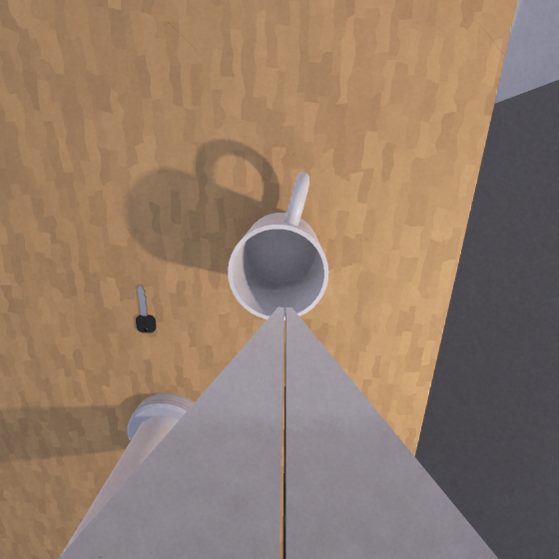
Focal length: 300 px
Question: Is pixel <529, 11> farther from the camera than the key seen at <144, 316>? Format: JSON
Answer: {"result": true}

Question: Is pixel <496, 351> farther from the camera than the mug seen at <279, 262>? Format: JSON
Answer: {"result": true}

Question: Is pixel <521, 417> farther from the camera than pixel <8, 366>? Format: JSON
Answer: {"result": true}

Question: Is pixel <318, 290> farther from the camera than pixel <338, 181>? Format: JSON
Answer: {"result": false}

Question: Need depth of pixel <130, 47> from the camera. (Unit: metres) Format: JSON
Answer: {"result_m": 0.243}

